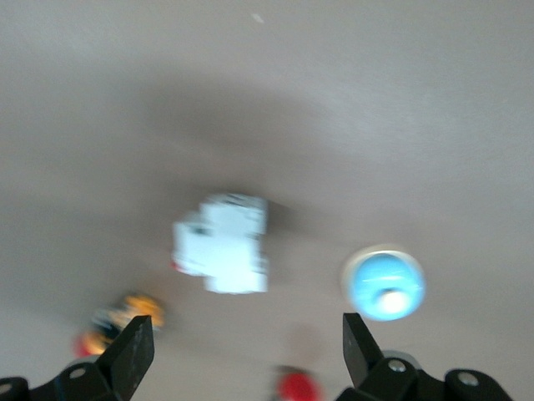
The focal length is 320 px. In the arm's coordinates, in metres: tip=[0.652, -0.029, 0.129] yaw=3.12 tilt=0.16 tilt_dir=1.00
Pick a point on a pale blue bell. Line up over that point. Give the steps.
Pale blue bell: at (384, 284)
Spot straight below the gripper: (267, 231)
Gap right in the image ≈ 0.098 m
Gap up in the image ≈ -0.034 m
Image right, in the arm's axes = (cos(yaw), sin(yaw)) = (cos(3.12), sin(3.12)) = (-1.000, 0.022)
Image up, in the arm's axes = (-sin(yaw), cos(yaw)) = (-0.022, -1.000)
Move = gap right * image right + gap up * image up = 0.098 * (-1.000, 0.022) + (-0.034) * (-0.022, -1.000) = (-0.097, 0.036) m
New position = tip + move = (0.652, -0.029) + (-0.097, 0.036) = (0.555, 0.007) m
Length of the move = sqrt((-0.097)^2 + 0.036^2) = 0.103 m
Lined up before moving (within 0.02 m)? 0.103 >= 0.02, so no
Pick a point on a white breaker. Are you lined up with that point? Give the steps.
White breaker: at (224, 244)
Spot straight below the gripper: (267, 231)
Gap right in the image ≈ -0.032 m
Gap up in the image ≈ 0.000 m
Image right, in the arm's axes = (cos(yaw), sin(yaw)) = (cos(3.12), sin(3.12)) = (-1.000, 0.022)
Image up, in the arm's axes = (-sin(yaw), cos(yaw)) = (-0.022, -1.000)
Move = gap right * image right + gap up * image up = -0.032 * (-1.000, 0.022) + 0.000 * (-0.022, -1.000) = (0.032, -0.001) m
New position = tip + move = (0.652, -0.029) + (0.032, -0.001) = (0.684, -0.030) m
Length of the move = sqrt(0.032^2 + (-0.001)^2) = 0.032 m
Lined up (within 0.02 m)? 0.032 >= 0.02, so no
